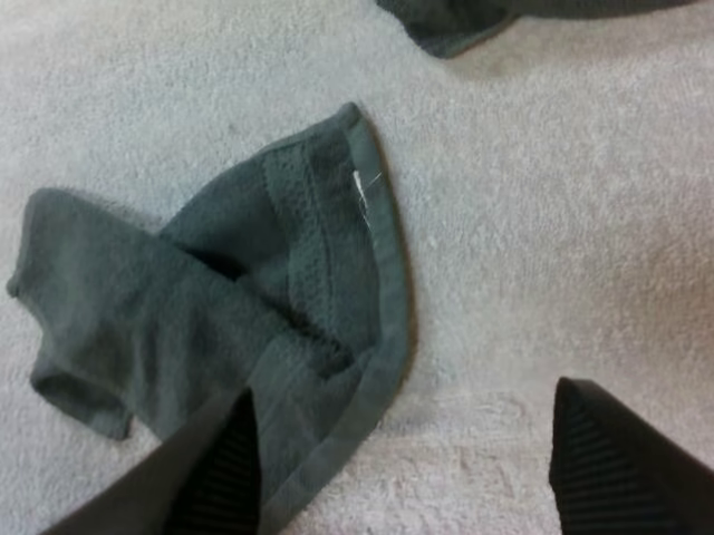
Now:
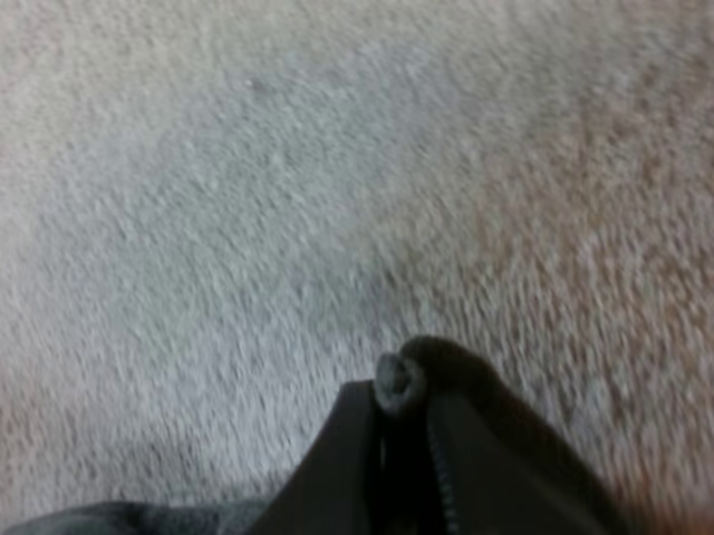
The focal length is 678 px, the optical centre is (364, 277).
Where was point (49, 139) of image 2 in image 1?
[113, 111]
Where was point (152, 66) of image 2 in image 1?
[182, 97]
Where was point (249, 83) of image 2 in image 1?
[227, 124]
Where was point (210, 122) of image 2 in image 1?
[203, 135]
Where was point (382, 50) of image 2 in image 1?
[290, 134]
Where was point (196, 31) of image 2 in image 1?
[210, 90]
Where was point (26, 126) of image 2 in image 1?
[101, 99]
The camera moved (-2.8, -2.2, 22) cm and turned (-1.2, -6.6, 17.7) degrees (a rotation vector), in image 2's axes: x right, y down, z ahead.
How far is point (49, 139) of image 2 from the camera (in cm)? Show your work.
Same point in image 1: (113, 111)
Lens distortion: small
With the camera's turn undone = (113, 111) rotated by (1.2, 6.6, -17.7) degrees = (158, 173)
Disparity in x = 158 − 49 = 109 px
Pixels from centre = 158 − 364 = -206 px
Depth = (focal length × move right − pixels from centre × move ahead) ÷ disparity = (678 × (-2.8) − (-206) × 22) ÷ 109 = (-1898.4 − (-4532)) ÷ 109 = 2633.6 ÷ 109 = 24.2 cm
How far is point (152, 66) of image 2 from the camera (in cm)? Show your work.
Same point in image 1: (182, 97)
Lens distortion: small
With the camera's turn undone = (182, 97) rotated by (1.2, 6.6, -17.7) degrees = (215, 138)
Disparity in y = 138 − 66 = 72 px
Pixels from centre = 138 − 277 = -139 px
Depth = (focal length × move down − pixels from centre × move ahead) ÷ disparity = (678 × (-2.2) − (-139) × 22) ÷ 72 = (-1491.6 − (-3058)) ÷ 72 = 1566.4 ÷ 72 = 21.8 cm
